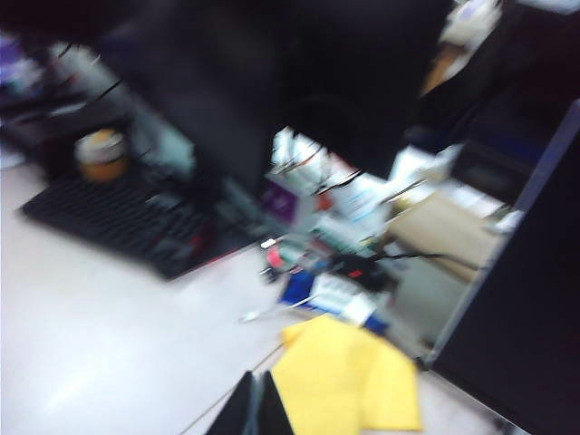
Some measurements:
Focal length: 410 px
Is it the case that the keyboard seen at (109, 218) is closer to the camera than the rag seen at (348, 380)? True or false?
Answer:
False.
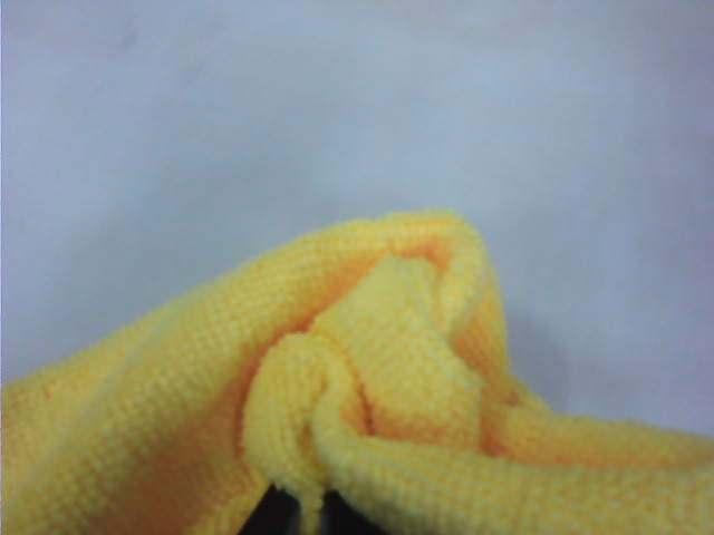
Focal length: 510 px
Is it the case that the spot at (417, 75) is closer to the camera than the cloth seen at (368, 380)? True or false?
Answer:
False.
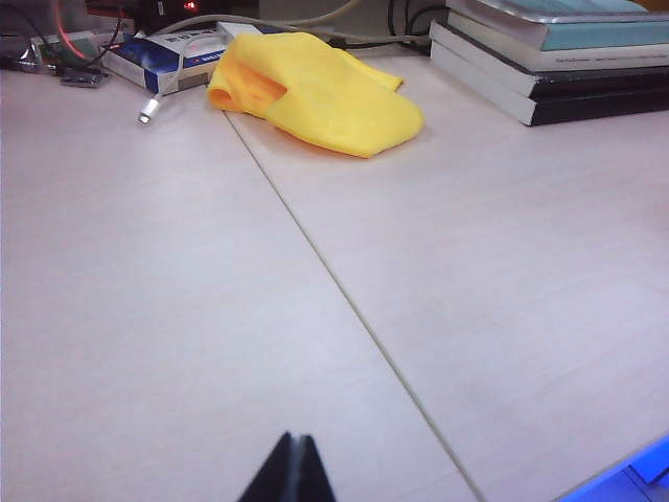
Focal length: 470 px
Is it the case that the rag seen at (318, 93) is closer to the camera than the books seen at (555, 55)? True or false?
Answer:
True.
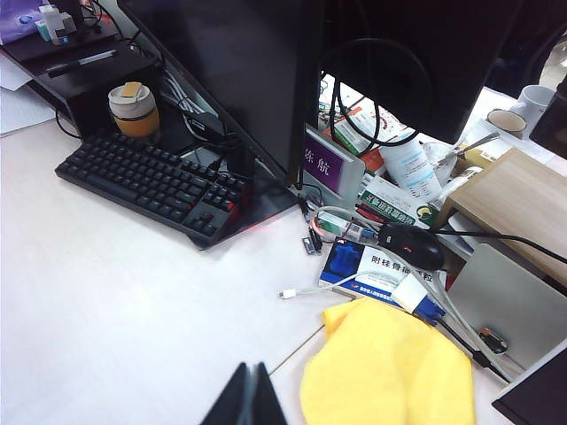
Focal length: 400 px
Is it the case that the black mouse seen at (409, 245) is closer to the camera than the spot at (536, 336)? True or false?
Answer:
False.
